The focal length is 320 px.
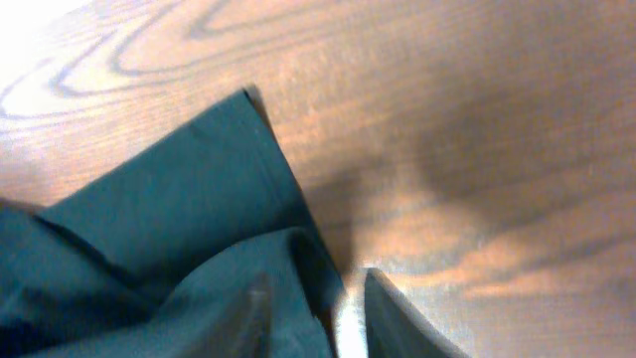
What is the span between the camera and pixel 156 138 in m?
0.292

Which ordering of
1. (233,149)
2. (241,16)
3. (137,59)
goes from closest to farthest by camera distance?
1. (233,149)
2. (241,16)
3. (137,59)

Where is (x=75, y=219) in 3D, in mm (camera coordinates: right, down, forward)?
(-232, 40, 308)

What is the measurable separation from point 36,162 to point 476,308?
0.444 meters

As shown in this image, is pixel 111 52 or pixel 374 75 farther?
pixel 111 52

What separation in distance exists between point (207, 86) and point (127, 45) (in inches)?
4.99

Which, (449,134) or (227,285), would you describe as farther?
(227,285)

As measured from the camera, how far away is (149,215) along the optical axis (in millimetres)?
277

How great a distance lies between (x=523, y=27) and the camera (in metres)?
0.197

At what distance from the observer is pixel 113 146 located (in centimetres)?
31.1

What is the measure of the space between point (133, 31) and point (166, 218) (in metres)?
0.208

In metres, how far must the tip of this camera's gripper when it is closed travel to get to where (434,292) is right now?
0.119

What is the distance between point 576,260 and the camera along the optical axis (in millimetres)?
165

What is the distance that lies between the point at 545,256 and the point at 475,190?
1.90 inches

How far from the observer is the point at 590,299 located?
0.526 ft

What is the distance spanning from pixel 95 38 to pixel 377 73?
0.326 m

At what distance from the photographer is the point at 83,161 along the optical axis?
1.062ft

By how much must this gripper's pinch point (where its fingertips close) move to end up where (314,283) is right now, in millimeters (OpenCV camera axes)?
(0, 34, 114)

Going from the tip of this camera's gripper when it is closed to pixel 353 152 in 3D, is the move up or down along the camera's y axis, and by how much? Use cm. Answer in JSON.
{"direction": "up", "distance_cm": 5.2}

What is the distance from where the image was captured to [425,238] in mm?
194

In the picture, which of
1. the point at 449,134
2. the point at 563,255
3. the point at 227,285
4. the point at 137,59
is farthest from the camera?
the point at 137,59

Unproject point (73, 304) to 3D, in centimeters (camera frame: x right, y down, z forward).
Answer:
(-21.1, 11.1, 27.9)

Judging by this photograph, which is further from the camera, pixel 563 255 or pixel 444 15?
pixel 444 15

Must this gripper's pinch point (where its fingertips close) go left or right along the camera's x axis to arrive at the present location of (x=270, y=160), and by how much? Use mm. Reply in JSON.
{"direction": "left", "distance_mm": 33}

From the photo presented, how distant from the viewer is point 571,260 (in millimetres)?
166

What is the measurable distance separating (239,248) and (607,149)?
227 millimetres

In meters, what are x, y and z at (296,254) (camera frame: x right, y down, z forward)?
(-0.012, 0.051, 0.216)
